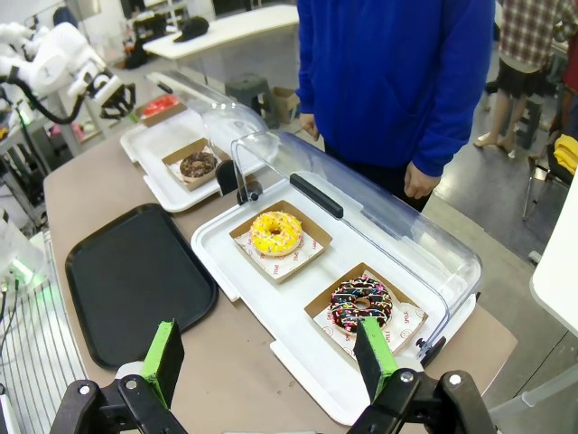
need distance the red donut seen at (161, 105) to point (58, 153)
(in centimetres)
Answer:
Approx. 193.6 cm.
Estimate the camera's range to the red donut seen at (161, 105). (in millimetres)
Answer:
Approx. 795 mm.
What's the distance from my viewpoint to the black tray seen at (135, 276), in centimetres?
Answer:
Approx. 58.5 cm.
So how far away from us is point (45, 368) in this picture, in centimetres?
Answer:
Approx. 58.1 cm.
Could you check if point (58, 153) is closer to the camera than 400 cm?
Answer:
Yes.
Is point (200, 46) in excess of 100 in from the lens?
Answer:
No.
